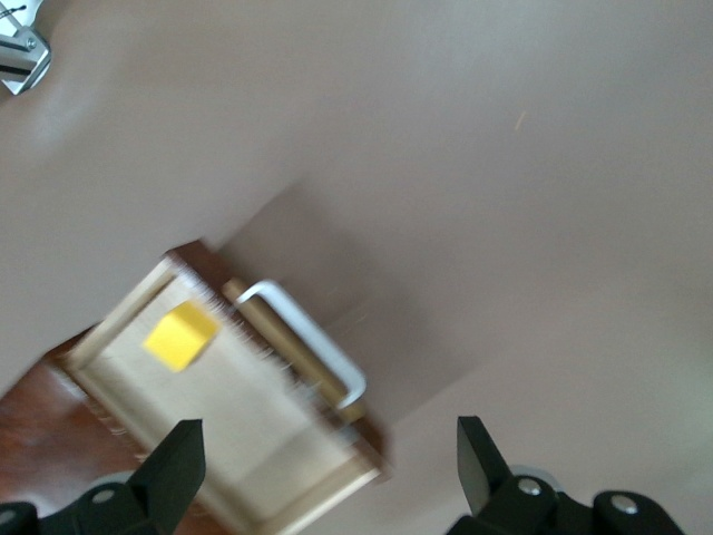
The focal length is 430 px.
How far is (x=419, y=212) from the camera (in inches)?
21.24

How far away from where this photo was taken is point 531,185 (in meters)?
0.511

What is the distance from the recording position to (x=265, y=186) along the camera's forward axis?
0.557 meters

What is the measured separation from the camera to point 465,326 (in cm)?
57.3

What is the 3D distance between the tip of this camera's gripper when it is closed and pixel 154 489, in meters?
0.066

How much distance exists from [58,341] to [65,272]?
123 millimetres

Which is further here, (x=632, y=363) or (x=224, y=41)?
(x=632, y=363)

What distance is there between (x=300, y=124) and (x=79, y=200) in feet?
1.091

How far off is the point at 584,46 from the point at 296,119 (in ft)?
1.088

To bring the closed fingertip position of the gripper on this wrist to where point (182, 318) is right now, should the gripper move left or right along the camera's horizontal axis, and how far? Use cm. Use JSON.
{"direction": "left", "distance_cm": 17.3}

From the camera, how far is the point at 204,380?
0.519 metres

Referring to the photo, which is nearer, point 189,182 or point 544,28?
point 544,28

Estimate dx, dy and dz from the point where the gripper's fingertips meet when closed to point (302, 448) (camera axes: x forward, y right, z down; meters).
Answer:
(0.370, -0.060, 0.163)

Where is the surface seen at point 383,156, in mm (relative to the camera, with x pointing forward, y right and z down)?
(526, 30, -137)

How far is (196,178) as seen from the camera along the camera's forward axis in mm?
564

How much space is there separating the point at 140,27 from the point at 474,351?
589 mm

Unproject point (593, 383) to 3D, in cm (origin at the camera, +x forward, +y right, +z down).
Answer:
(57.1, 31.2, 15.3)

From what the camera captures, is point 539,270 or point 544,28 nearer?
point 544,28

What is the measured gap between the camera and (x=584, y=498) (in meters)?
0.621

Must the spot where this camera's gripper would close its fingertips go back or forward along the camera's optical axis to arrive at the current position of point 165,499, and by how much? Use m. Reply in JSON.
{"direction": "back", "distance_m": 0.044}

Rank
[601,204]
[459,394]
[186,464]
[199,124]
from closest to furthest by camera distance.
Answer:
[186,464], [601,204], [199,124], [459,394]

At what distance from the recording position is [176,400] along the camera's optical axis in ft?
1.747

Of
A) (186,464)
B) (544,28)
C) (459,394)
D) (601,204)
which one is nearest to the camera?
(186,464)

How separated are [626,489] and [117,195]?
0.822 m

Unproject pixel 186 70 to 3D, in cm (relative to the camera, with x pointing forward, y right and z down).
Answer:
(52.8, -21.3, -24.5)

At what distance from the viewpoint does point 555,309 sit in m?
0.549

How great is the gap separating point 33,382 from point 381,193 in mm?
453
